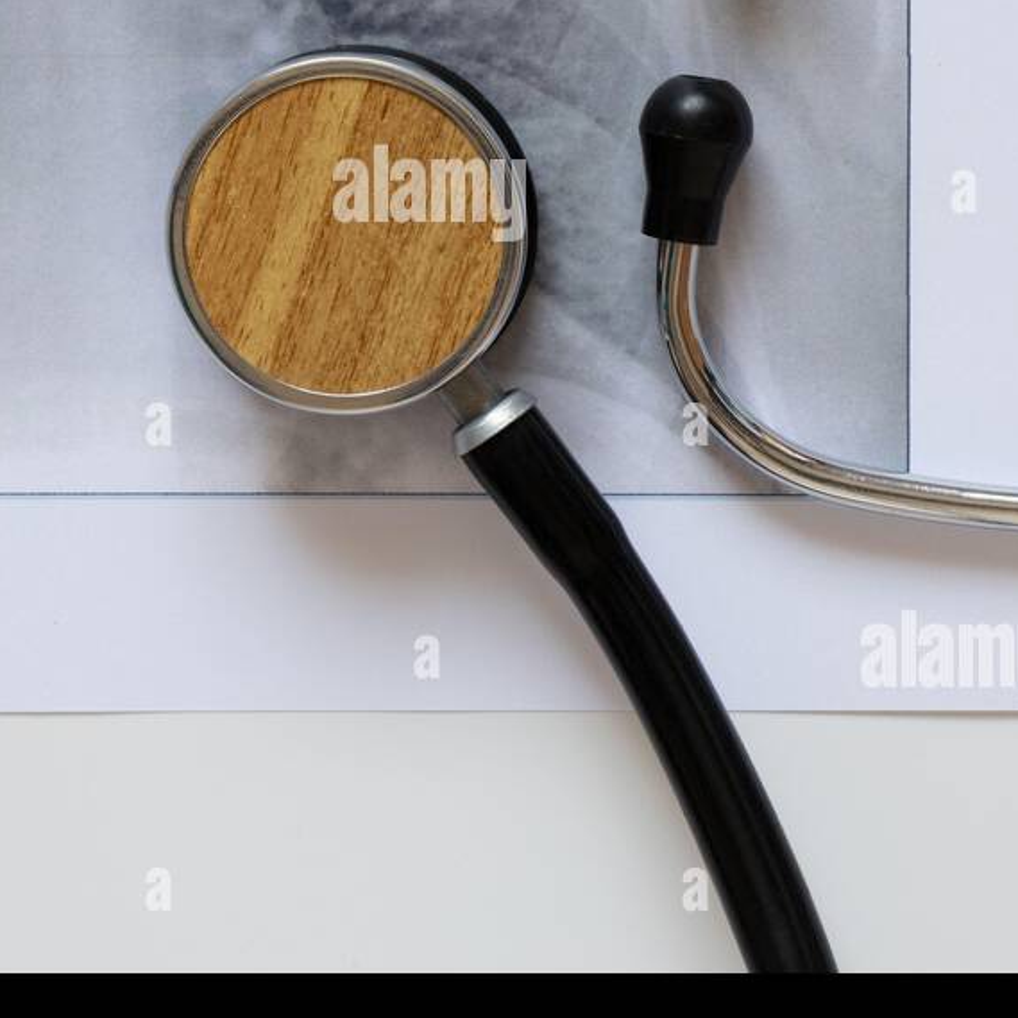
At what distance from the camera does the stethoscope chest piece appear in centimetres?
21.2 cm.
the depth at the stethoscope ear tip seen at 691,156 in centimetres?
21.1 cm.
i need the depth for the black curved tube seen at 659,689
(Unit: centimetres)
21.6 cm.
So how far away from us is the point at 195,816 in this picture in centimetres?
22.8 cm.
